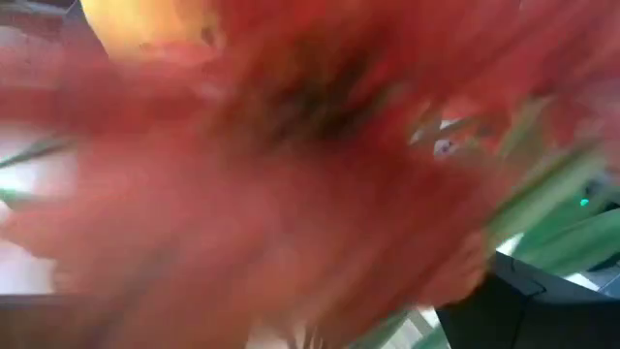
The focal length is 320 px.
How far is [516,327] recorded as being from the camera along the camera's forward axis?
0.199ft

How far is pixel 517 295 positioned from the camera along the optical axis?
2.39 inches

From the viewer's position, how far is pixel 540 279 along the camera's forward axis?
66 millimetres

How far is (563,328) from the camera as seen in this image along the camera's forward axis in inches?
2.01

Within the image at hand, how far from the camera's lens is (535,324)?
0.06 metres

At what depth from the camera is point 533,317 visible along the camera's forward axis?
5.7 cm
